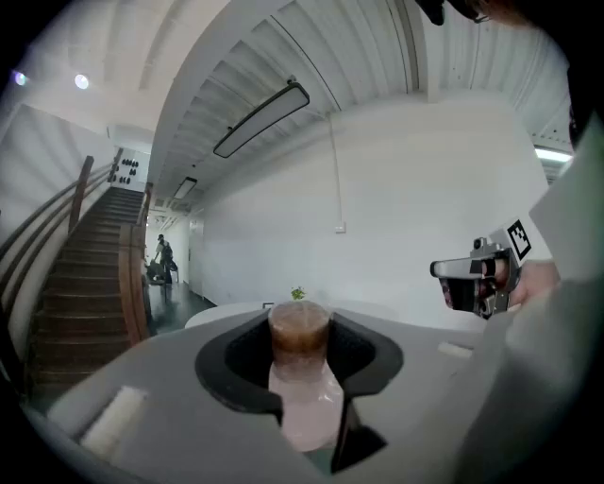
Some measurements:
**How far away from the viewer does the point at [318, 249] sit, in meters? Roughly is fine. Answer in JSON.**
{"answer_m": 1.29}

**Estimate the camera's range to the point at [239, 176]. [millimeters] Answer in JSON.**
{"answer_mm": 2240}

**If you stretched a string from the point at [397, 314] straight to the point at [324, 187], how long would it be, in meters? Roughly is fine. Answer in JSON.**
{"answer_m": 1.24}

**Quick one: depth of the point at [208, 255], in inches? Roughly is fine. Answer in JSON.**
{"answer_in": 107}

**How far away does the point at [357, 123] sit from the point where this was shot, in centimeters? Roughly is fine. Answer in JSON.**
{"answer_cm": 113}

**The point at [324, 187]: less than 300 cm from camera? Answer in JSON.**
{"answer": true}

